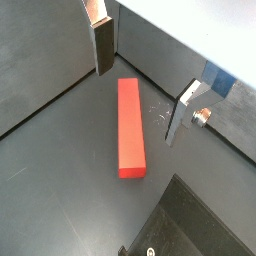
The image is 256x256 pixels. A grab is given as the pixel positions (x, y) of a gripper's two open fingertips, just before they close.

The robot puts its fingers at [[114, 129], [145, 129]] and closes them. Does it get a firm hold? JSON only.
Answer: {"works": true}

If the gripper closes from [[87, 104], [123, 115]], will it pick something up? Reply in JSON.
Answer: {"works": false, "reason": "finger_hits_object"}

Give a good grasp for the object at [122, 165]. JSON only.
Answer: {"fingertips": [[112, 126], [146, 125]]}

